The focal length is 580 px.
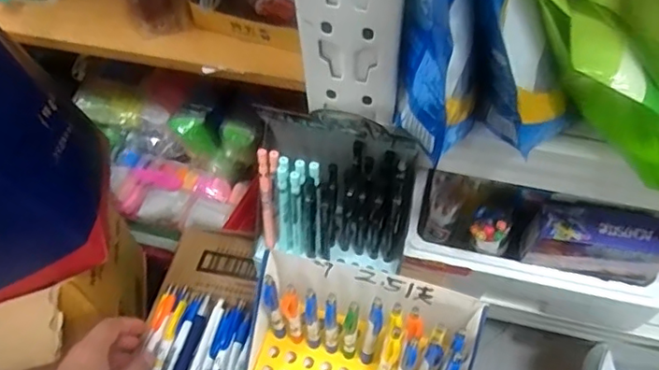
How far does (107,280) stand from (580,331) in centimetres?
59.6

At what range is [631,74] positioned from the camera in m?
0.37

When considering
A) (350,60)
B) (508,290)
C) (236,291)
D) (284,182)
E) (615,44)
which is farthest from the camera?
(508,290)

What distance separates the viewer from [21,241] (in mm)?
499

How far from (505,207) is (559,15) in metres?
0.38

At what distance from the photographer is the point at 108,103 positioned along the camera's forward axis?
0.83 meters

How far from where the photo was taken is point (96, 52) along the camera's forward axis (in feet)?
1.99

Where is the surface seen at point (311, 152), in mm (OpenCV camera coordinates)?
(-16, -29, 528)

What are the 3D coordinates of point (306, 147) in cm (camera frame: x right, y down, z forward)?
(-2.1, -3.4, 52.7)

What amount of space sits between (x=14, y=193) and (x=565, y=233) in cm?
52.1

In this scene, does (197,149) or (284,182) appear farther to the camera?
(197,149)

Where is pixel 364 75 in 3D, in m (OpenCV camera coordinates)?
(0.027, -0.084, 0.450)

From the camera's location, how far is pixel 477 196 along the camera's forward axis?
0.68 meters

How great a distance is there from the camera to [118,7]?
0.67 meters

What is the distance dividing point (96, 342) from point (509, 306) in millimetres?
529

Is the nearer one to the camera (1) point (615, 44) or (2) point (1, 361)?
(1) point (615, 44)

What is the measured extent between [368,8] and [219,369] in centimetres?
34.8

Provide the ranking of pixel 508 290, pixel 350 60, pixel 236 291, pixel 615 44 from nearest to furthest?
pixel 615 44 → pixel 350 60 → pixel 236 291 → pixel 508 290

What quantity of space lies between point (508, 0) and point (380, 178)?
0.712ft

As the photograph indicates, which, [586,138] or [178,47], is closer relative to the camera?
[586,138]

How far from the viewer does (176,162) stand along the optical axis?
837mm

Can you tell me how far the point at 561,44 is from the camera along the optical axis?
1.169ft

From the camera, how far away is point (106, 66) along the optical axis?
85.9cm
